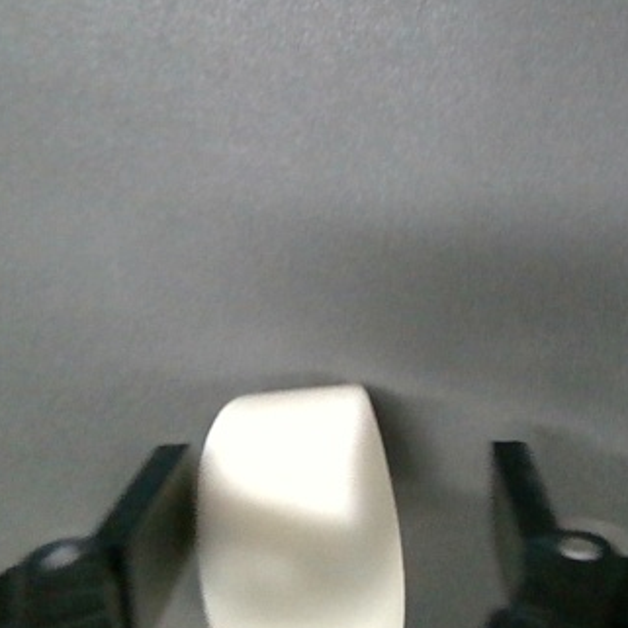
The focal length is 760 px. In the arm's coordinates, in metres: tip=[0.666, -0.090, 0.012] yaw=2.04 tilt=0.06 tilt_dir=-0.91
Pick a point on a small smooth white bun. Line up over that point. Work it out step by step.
Small smooth white bun: pixel (304, 554)
Spot straight below the gripper: (343, 510)
Error right in the picture ≈ -0.005 m
Error up in the picture ≈ 0.001 m
Picture right, in the arm's axes = (cos(yaw), sin(yaw)) = (cos(2.04), sin(2.04)) = (-0.452, 0.892)
Picture up, in the arm's axes = (-sin(yaw), cos(yaw)) = (-0.892, -0.452)
Move = error right × picture right + error up × picture up = -0.005 × (-0.452, 0.892) + 0.001 × (-0.892, -0.452) = (0.001, -0.005) m
New position = tip + move = (0.666, -0.090) + (0.001, -0.005) = (0.667, -0.095) m
Distance to move = √(0.001² + (-0.005)²) = 0.005 m
Lined up before moving (within 0.02 m)? 0.005 < 0.02, so yes
